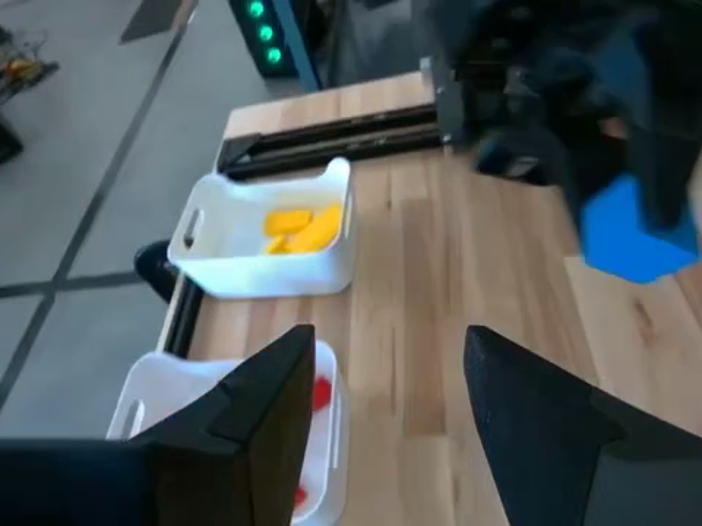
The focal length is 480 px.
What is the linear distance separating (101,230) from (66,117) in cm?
141.4

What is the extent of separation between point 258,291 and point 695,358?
42.3 cm

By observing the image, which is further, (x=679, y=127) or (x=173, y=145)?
(x=173, y=145)

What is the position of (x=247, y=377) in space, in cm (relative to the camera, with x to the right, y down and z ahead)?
(-1.7, 1.9, 7.8)

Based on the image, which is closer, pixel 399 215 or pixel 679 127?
pixel 679 127

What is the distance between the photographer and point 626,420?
0.065 m

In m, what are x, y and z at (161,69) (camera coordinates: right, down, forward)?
(-1.323, -1.354, 3.309)

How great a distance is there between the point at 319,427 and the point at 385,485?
7.8 centimetres

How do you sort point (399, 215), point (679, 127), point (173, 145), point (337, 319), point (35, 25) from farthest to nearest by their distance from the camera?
1. point (35, 25)
2. point (173, 145)
3. point (399, 215)
4. point (337, 319)
5. point (679, 127)

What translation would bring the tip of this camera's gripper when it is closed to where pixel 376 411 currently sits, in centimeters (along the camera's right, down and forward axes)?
(1.3, 11.6, 32.5)

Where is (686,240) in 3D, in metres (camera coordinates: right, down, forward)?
(0.131, -0.009, 0.182)

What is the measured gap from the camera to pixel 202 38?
344.5cm

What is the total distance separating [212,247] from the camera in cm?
58.6

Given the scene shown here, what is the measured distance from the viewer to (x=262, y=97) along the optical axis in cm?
273.1

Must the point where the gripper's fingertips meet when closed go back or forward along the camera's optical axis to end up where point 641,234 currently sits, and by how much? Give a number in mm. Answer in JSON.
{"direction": "forward", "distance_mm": 80}

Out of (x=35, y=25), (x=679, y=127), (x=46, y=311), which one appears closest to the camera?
(x=679, y=127)

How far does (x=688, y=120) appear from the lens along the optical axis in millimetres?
181

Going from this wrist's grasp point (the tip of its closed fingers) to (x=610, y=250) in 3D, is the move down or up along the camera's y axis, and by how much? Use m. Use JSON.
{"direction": "up", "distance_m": 0.025}

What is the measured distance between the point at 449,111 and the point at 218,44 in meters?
3.175

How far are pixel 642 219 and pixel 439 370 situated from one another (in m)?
0.285

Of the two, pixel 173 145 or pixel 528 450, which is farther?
pixel 173 145

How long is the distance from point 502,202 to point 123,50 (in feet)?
13.171

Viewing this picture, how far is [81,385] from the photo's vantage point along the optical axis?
1736mm

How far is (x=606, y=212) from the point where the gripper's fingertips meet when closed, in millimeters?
140

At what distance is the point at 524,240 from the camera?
50.7 cm

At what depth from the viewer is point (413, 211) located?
0.576 m

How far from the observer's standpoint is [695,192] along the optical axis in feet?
1.606
